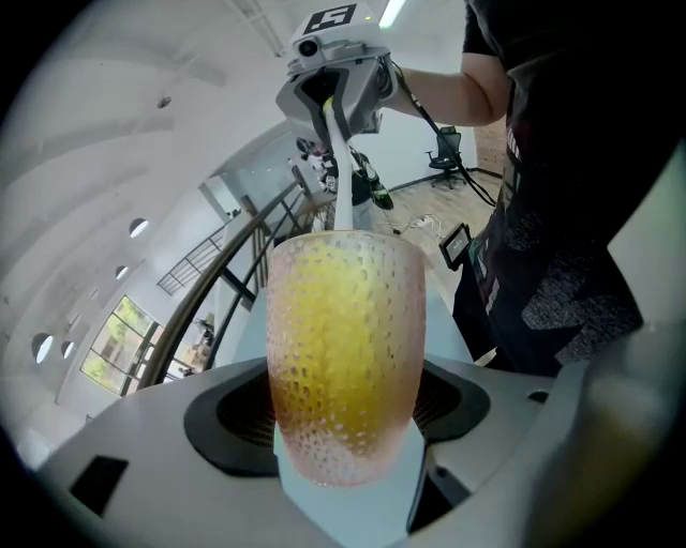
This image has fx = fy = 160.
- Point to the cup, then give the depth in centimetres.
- [345, 354], 6 centimeters
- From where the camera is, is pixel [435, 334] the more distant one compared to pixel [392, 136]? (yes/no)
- no
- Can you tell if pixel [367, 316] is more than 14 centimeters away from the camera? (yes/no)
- no
